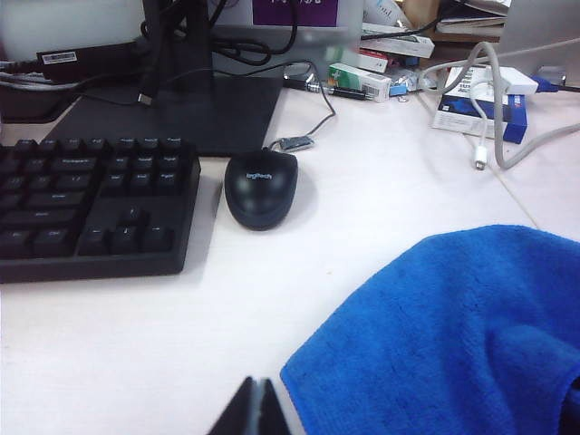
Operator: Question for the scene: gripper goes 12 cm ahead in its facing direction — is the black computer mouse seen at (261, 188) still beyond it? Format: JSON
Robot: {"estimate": true}
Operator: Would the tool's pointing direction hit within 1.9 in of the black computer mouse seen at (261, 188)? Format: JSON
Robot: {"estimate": false}
